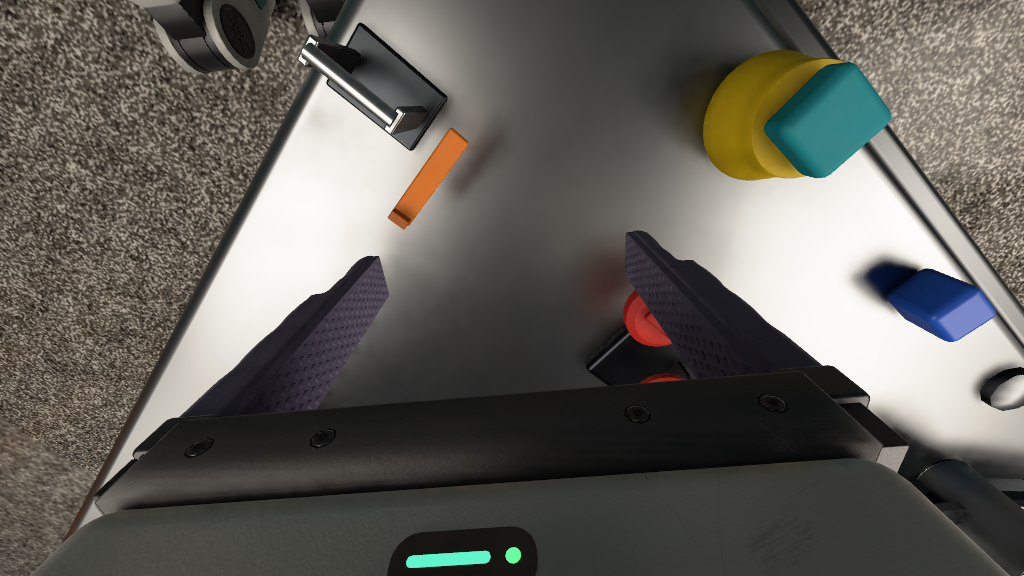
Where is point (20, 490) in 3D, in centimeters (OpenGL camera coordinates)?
(-232.0, -95.6, -183.1)

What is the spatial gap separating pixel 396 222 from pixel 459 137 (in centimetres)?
8.3

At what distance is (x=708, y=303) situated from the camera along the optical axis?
0.408 ft

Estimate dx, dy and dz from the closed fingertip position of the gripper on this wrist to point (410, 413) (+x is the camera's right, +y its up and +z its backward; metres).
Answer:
(-0.015, -0.037, 0.131)

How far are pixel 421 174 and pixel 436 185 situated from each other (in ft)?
0.05

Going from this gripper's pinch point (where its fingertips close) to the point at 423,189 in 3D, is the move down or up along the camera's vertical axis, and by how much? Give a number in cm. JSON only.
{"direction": "up", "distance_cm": 6.7}

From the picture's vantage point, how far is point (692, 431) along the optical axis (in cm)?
6.6

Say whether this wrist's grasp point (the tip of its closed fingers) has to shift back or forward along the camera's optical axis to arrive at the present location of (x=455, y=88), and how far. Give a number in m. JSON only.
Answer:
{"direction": "forward", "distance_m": 0.141}

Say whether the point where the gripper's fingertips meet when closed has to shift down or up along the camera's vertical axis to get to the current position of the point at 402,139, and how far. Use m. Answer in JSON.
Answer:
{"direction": "up", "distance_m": 0.124}

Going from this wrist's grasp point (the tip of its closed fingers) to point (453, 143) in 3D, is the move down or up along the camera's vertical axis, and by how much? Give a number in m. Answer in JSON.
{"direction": "up", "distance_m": 0.098}

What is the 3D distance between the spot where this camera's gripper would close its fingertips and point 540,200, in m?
0.20

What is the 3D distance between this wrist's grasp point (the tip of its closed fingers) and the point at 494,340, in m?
0.27

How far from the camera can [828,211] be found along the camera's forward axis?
0.40 metres

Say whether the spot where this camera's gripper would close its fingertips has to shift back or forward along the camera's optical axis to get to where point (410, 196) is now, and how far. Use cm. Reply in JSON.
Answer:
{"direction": "forward", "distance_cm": 10.6}

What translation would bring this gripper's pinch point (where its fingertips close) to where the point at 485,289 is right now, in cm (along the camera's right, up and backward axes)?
(-2.5, -1.4, -22.6)

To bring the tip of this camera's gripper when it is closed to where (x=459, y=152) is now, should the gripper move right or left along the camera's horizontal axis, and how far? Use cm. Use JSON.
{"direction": "left", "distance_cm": 3.6}

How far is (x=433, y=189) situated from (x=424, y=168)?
1.7 cm

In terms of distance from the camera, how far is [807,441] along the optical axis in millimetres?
62

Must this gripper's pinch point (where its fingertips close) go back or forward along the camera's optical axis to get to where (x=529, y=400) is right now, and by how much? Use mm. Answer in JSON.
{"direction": "back", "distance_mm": 131}

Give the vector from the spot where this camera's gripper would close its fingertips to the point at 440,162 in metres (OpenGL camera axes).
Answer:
(-0.051, 0.086, -0.095)
